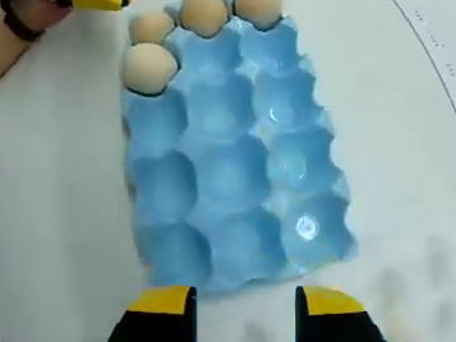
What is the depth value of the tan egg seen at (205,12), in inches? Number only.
7.7
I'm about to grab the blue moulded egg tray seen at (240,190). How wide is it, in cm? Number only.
14.7
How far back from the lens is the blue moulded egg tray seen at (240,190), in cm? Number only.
18.2
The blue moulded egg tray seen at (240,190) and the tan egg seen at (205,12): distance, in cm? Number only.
14.8
